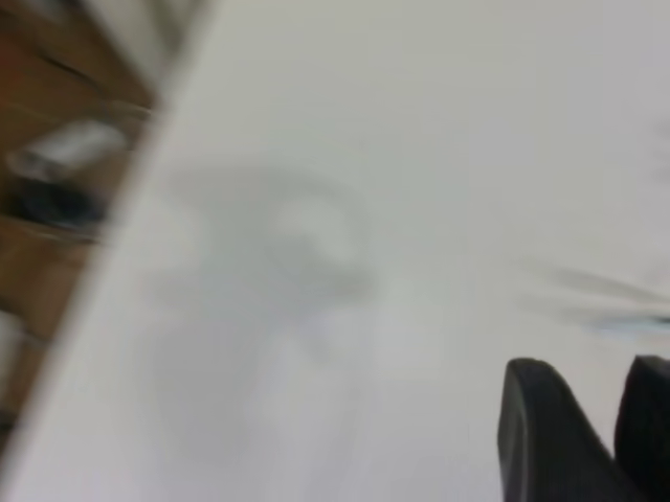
**What's the distance to pixel column 546, row 46 from the camera position (centimetres)? Leave out the unit.**
49.2

**Would you say pixel column 516, row 338 is behind pixel column 90, row 160, depth-wise, from the camera's view? Reply YES or NO.**
NO.

**Using depth, how far is pixel column 90, row 160 from pixel column 546, row 46 (centimetres)? Leave out the unit.**
107.9

**Please tell me the depth of pixel column 411, row 359 as seen from the camera. (in centimetres) Leave out the unit.**
48.1

